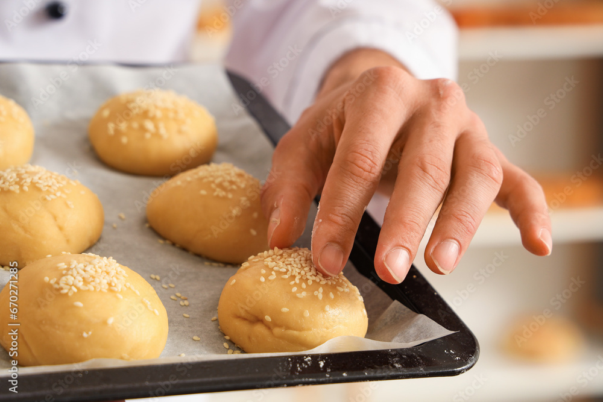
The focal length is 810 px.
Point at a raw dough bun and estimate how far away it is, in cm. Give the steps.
Pixel: (287, 304)
Endpoints: (220, 301), (366, 310)
Size in the image = sqrt((366 - 220)^2 + (310 - 301)^2) = 146 px
True size: about 6.2 cm
Depth = focal length * true size / size in the image = 810 * 6.2 / 146 = 34.4 cm
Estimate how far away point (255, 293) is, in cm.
34.5
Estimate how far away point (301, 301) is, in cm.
34.0
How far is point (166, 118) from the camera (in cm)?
49.1
